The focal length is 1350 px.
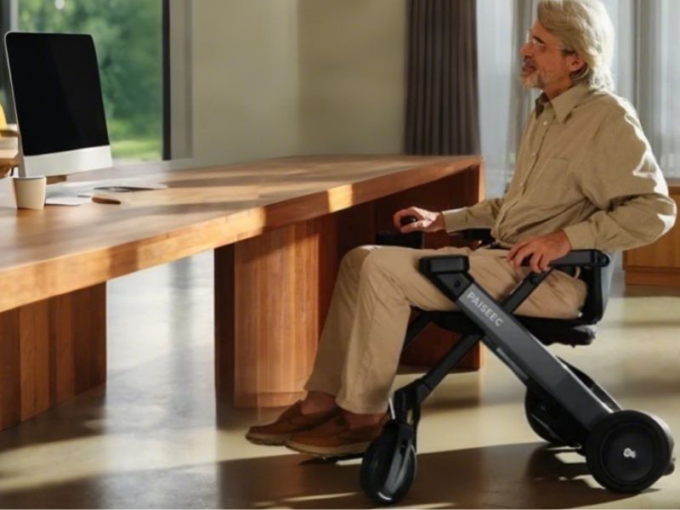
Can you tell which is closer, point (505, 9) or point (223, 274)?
point (223, 274)

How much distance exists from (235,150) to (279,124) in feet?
2.15

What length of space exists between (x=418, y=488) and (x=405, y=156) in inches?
82.1

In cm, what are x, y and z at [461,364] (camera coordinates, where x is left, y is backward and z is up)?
(-43, -482, -39)

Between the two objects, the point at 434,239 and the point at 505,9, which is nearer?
the point at 434,239

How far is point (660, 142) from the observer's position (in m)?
8.56

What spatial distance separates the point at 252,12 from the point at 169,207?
557 cm

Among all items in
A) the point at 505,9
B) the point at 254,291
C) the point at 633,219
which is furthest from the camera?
the point at 505,9

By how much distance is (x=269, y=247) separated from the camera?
4.24 m

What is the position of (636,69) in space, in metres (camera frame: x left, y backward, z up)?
(-1.88, -8.60, 1.18)

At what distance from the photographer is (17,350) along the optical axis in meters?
3.98

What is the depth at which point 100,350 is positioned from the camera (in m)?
4.49

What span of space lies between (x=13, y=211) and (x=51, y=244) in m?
0.67

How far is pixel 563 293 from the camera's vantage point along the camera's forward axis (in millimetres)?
3277

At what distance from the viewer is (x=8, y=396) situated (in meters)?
3.93

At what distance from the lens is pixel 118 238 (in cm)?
249

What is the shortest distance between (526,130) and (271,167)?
115 cm

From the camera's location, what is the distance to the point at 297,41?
9338 mm

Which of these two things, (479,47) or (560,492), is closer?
(560,492)

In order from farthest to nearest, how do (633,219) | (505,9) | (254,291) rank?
1. (505,9)
2. (254,291)
3. (633,219)

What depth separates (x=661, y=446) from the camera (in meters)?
3.23

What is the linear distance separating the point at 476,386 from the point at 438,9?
4.96 metres

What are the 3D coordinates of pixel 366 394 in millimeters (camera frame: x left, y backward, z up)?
(-64, -3246, -335)
